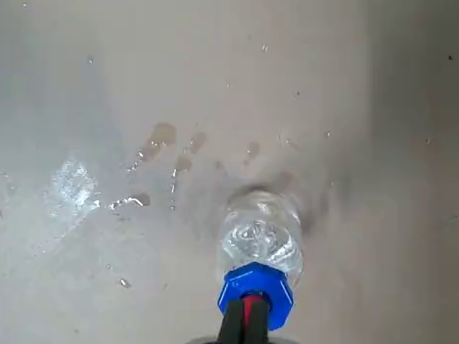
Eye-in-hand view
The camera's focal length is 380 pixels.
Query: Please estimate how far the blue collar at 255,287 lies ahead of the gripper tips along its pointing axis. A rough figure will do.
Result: ~2 centimetres.
